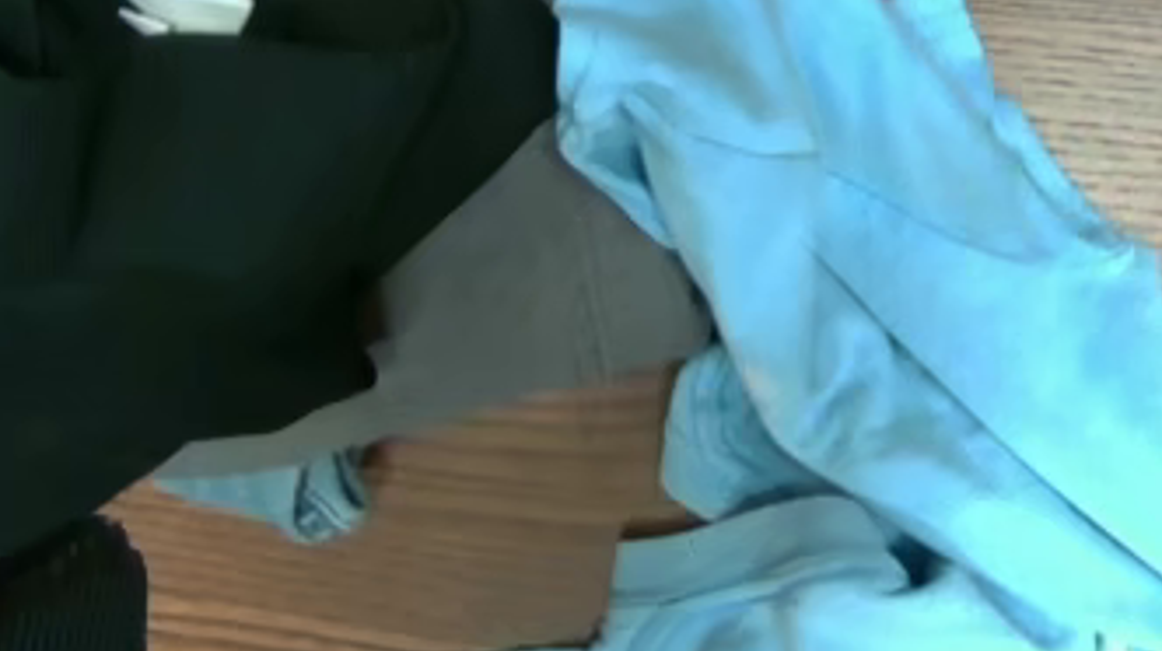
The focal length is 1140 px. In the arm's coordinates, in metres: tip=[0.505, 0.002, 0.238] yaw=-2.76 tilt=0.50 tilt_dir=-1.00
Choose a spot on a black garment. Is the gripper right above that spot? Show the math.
Black garment: at (22, 229)
Spot straight below the gripper: (763, 340)
Gap right in the picture ≈ -0.164 m
Gap up in the picture ≈ 0.027 m
Picture right, in the arm's axes = (cos(yaw), sin(yaw)) = (cos(-2.76), sin(-2.76)) = (-0.928, -0.372)
Picture up, in the arm's axes = (-sin(yaw), cos(yaw)) = (0.372, -0.928)
Move = gap right × picture right + gap up × picture up = -0.164 × (-0.928, -0.372) + 0.027 × (0.372, -0.928) = (0.162, 0.036) m
Target = tip + move = (0.505, 0.002) + (0.162, 0.036) = (0.667, 0.038) m
Length of the move = √(0.162² + 0.036²) = 0.166 m
Lined up (within 0.02 m)? 0.166 ≥ 0.02, so no
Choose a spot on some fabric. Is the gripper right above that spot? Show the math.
Fabric: at (1086, 435)
Spot straight below the gripper: (763, 340)
Gap right in the picture ≈ 0.085 m
Gap up in the picture ≈ -0.025 m
Picture right, in the arm's axes = (cos(yaw), sin(yaw)) = (cos(-2.76), sin(-2.76)) = (-0.928, -0.372)
Picture up, in the arm's axes = (-sin(yaw), cos(yaw)) = (0.372, -0.928)
Move = gap right × picture right + gap up × picture up = 0.085 × (-0.928, -0.372) + (-0.025) × (0.372, -0.928) = (-0.088, -0.008) m
Target = tip + move = (0.505, 0.002) + (-0.088, -0.008) = (0.417, -0.006) m
Length of the move = √((-0.088)² + (-0.008)²) = 0.088 m
Lined up (within 0.02 m)? 0.088 ≥ 0.02, so no
